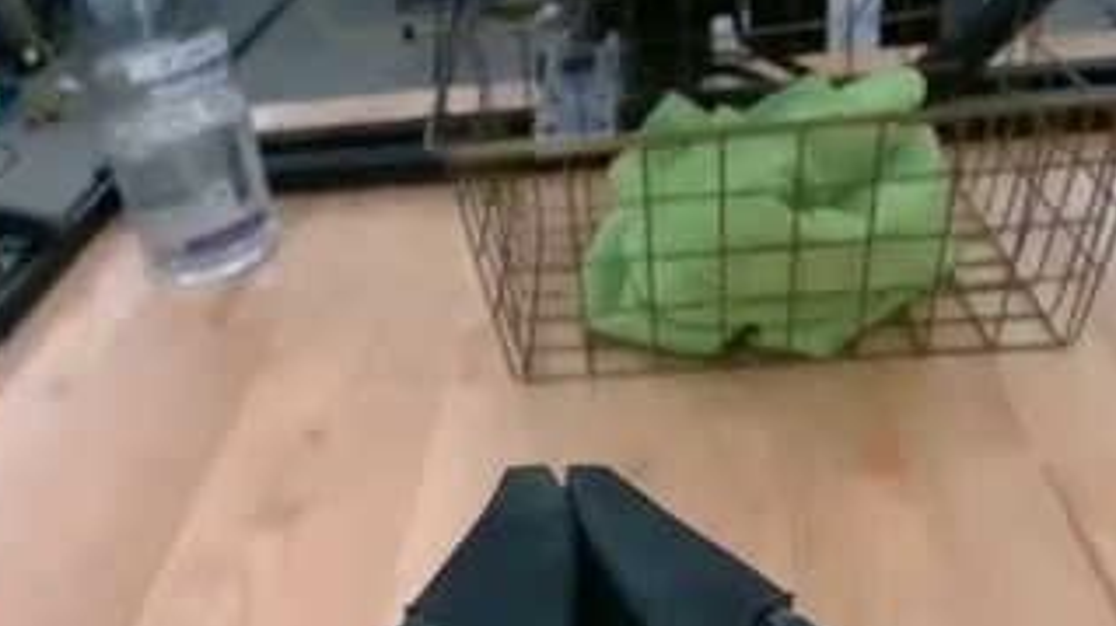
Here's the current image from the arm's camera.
Hey, how wide's the cloth at (774, 232)?
approx. 15.2 centimetres
What depth would a depth sensor at the camera report for the cloth at (774, 232)?
approx. 45.8 centimetres
